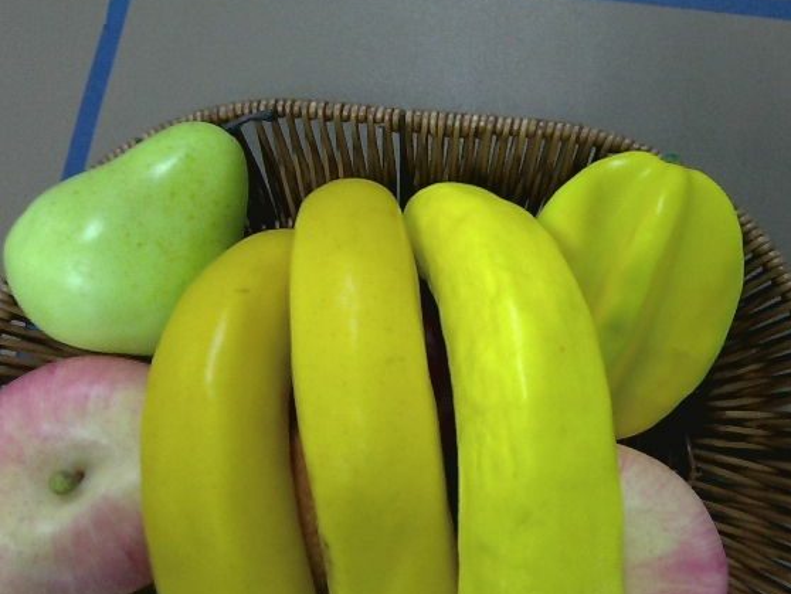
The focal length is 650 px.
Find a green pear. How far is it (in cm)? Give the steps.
Location: (105, 251)
Edges: (47, 334), (210, 123)
Apparent size = √((210 - 47)² + (334 - 123)²) = 267 px
True size ≈ 9.1 cm
Depth = focal length × true size / apparent size = 650 × 9.1 / 267 = 22.2 cm
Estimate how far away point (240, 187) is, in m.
0.239
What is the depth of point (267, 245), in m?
0.212
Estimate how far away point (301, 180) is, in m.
0.266
